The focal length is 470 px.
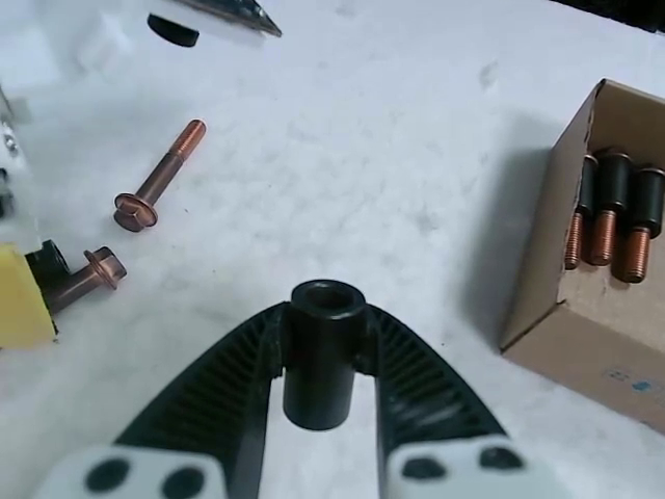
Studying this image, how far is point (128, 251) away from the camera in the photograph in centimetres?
22.3

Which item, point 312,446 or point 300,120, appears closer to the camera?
point 312,446

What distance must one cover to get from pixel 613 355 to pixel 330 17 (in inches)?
11.63

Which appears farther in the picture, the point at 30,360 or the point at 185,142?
the point at 185,142

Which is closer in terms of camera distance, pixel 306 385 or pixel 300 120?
pixel 306 385

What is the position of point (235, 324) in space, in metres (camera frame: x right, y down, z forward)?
(-0.047, 0.033, 0.207)

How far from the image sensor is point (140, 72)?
0.294 metres

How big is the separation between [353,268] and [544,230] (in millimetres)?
95

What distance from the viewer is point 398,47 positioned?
0.337 m

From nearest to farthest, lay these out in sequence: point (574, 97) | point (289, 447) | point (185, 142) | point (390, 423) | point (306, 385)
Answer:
point (390, 423)
point (306, 385)
point (289, 447)
point (185, 142)
point (574, 97)

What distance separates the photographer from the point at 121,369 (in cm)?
19.2

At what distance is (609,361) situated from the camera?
0.578 ft

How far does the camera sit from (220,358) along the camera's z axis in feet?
0.348

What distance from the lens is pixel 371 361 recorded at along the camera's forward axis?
0.389 feet

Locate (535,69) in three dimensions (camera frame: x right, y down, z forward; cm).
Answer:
(14.0, -13.0, 34.0)

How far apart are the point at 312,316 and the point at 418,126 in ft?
0.674

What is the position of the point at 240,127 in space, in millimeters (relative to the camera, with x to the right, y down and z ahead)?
(-59, -72, 275)

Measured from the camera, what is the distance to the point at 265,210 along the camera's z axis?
0.244 metres

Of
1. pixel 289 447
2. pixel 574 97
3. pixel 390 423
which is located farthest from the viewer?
pixel 574 97

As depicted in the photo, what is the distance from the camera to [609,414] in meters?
0.203

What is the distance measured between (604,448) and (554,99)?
229 millimetres

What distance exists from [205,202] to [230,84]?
0.096 m

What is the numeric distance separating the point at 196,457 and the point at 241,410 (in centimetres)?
1.4
